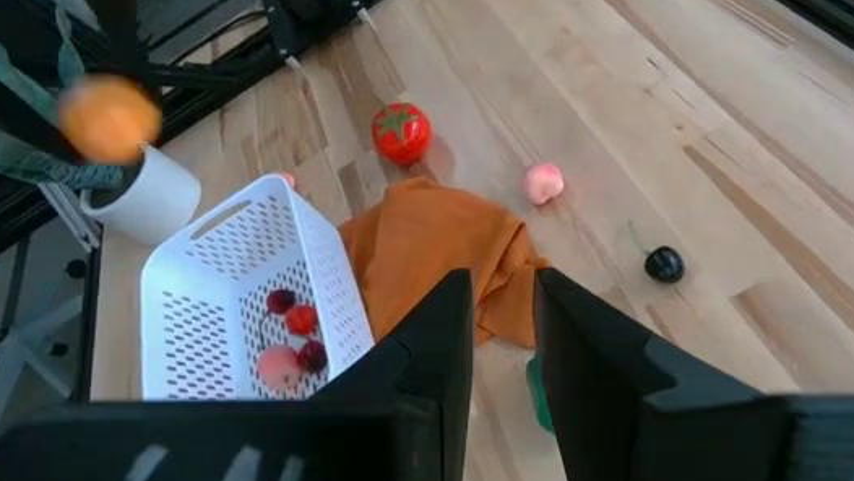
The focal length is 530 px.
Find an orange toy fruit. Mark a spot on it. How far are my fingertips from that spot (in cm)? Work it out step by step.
Where the fingertips would meet: at (509, 288), depth: about 10.9 cm
Orange toy fruit: at (107, 112), depth: about 25.6 cm
Ahead = object depth - fingertip depth = 25.6 - 10.9 = 14.7 cm
Right of the fingertips: about -18.3 cm
Down from the fingertips: about -6.0 cm
Distance = sqrt(ahead^2 + right^2 + down^2) = sqrt(14.7^2 + (-18.3)^2 + (-6.0)^2) = 24.2 cm
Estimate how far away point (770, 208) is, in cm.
35.1
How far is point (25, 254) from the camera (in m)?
2.10
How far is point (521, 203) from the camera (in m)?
0.43
